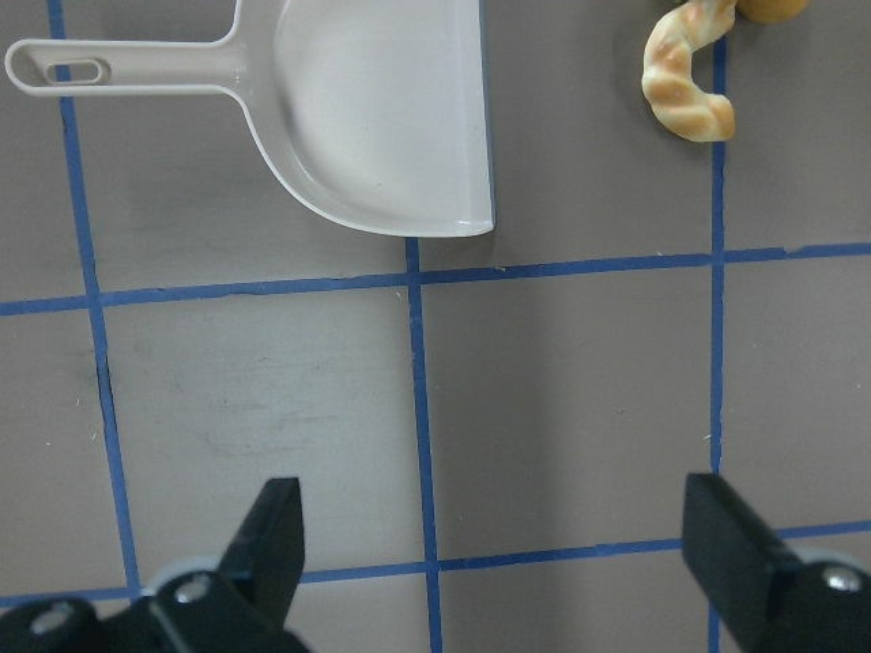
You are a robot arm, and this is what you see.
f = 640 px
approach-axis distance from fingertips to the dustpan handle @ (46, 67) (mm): 246
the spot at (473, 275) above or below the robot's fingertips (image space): above
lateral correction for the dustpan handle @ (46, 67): left
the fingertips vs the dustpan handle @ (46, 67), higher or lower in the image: lower
